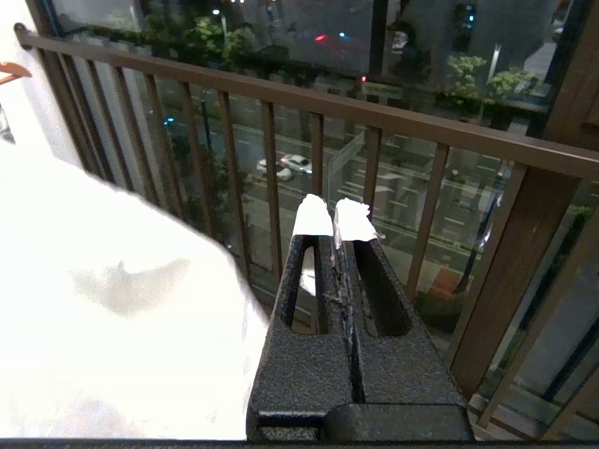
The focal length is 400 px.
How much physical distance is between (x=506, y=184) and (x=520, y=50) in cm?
21.5

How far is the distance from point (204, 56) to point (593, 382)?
1.02 metres

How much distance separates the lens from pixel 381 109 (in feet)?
2.18

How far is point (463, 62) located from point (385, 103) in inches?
5.63

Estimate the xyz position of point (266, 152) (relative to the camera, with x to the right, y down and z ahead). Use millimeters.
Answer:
(-80, -170, 953)

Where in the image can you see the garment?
[52, 280]

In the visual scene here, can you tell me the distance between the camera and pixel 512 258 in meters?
0.73

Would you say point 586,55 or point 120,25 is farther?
point 120,25

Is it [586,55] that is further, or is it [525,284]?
[525,284]

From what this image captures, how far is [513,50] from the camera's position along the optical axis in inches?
21.84

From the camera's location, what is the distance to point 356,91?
0.72 m

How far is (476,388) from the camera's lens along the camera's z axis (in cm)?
98.0

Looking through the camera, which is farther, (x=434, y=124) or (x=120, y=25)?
(x=120, y=25)

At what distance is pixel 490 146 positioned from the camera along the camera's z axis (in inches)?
22.82

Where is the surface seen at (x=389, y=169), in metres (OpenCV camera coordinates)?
(0.175, -0.108, 0.798)

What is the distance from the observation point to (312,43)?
2.378 feet

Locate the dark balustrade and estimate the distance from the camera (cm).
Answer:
(333, 105), 69.8 cm

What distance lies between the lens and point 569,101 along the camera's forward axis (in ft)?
1.72

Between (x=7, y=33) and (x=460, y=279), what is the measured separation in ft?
4.30
